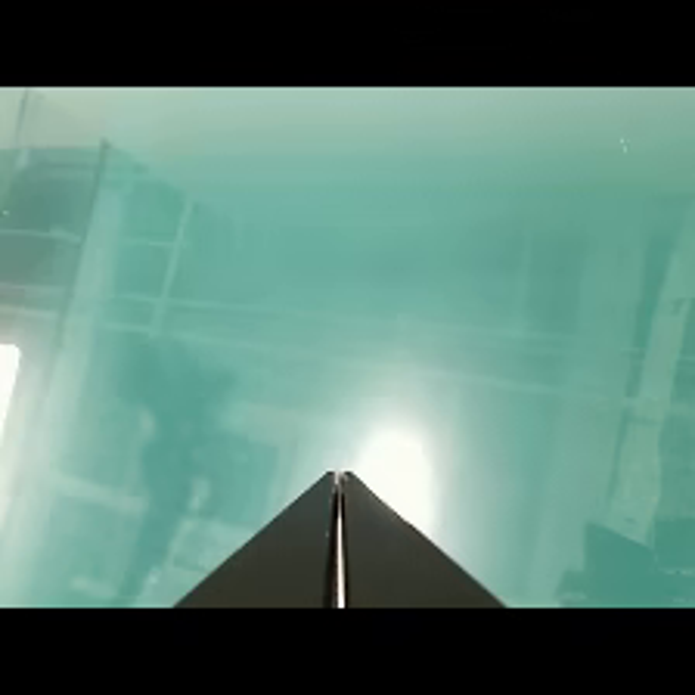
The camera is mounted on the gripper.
estimated depth of the spot at pixel x=650, y=435 (cm): 37.0
farther one between the spot at pixel x=228, y=370 and the spot at pixel x=457, y=513: spot at pixel x=228, y=370
the spot at pixel x=547, y=364 depth from viewpoint (cm): 39.8
sensor-to-spot at pixel x=653, y=466 distance (cm): 36.6
farther from lens, the spot at pixel x=296, y=556 or the spot at pixel x=470, y=159: spot at pixel x=470, y=159
est. distance the spot at pixel x=470, y=159 to the spot at pixel x=547, y=364 (cm): 13.8
dist the spot at pixel x=457, y=513 to the spot at pixel x=653, y=466 (cm): 10.4
